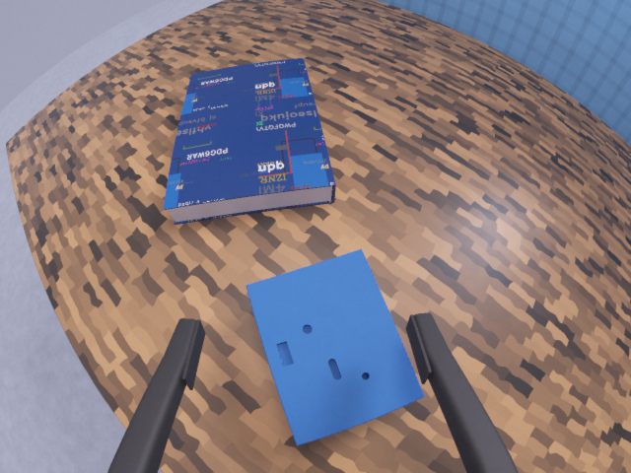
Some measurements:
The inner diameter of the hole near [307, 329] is 0.5 cm.
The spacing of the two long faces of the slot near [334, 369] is 0.4 cm.
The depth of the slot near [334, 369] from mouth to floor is 0.5 cm.
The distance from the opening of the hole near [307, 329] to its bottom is 0.4 cm.
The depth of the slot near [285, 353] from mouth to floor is 0.4 cm.
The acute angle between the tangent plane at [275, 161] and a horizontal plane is 0°.
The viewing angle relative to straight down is 28°.
